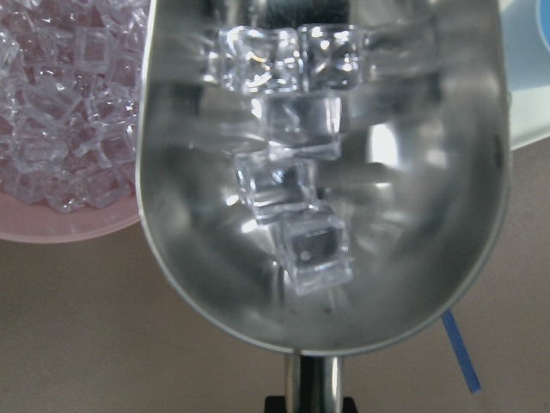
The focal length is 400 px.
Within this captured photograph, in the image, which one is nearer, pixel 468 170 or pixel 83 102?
pixel 468 170

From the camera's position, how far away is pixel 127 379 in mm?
310

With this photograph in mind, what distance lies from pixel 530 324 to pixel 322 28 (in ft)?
1.068

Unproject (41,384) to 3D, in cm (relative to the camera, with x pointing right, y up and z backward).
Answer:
(-18.1, -13.8, -30.5)

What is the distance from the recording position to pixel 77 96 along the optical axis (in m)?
0.238

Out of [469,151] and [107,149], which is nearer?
[469,151]

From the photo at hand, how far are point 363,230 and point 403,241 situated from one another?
0.038 ft

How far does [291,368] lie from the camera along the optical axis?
10.8 cm

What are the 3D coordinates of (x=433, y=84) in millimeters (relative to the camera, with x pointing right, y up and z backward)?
(51, 39, -129)

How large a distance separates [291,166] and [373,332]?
0.053m

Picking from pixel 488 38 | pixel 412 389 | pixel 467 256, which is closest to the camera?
pixel 467 256

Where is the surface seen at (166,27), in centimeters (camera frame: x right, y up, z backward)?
(-3.2, 5.2, -11.7)

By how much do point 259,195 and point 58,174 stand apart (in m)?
0.177

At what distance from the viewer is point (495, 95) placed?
130 mm

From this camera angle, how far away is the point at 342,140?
12.6cm

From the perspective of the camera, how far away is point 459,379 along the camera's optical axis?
33.0 centimetres

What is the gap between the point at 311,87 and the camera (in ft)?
0.413

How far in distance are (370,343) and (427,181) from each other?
49 mm

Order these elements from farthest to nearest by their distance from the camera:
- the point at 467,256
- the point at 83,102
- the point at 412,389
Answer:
1. the point at 412,389
2. the point at 83,102
3. the point at 467,256

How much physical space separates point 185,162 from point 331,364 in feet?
0.241

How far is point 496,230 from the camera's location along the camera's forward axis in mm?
116

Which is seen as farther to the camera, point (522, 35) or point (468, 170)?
point (522, 35)

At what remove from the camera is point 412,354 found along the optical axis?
326 mm
